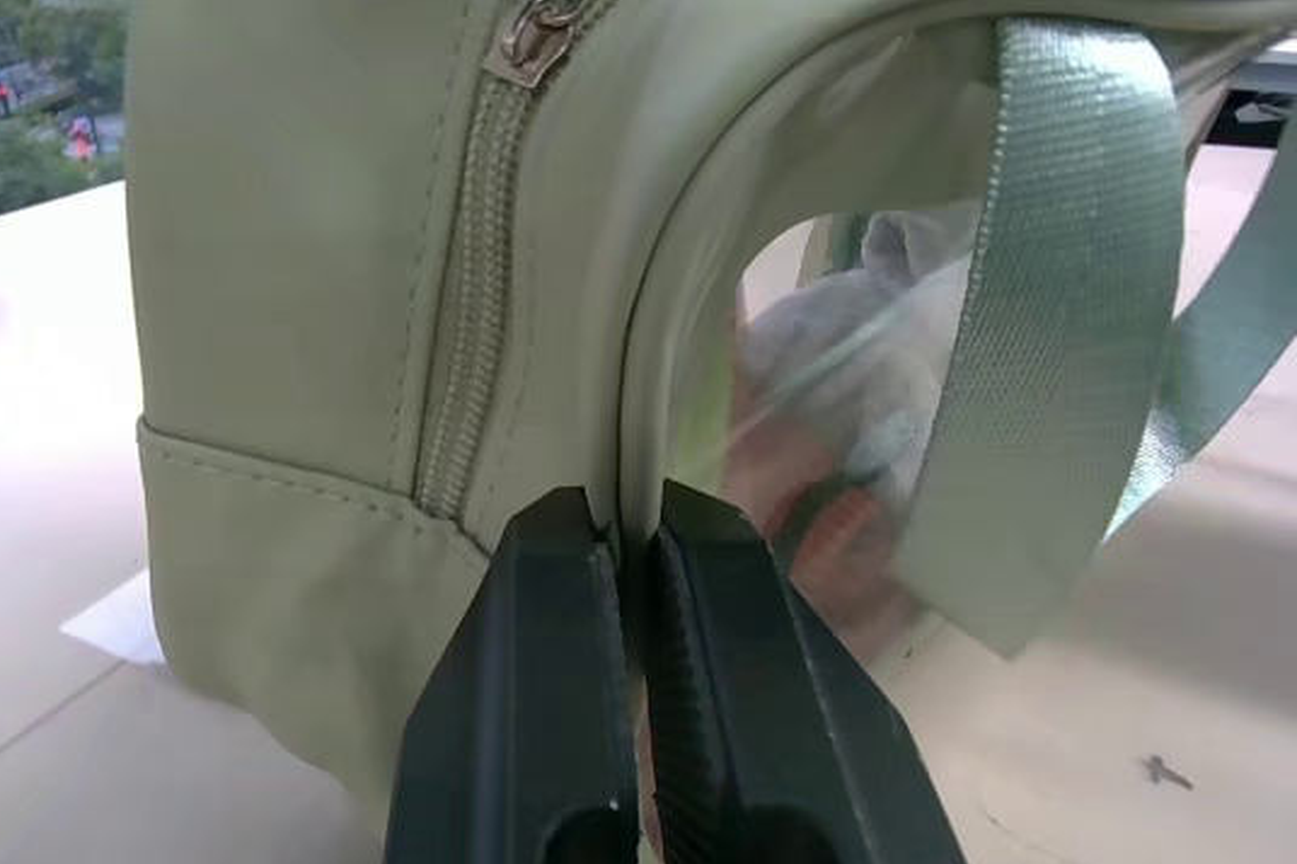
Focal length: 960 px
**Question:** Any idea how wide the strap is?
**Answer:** 0.017 m

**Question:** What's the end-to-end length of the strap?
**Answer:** 0.059 m

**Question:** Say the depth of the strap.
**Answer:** 0.083 m

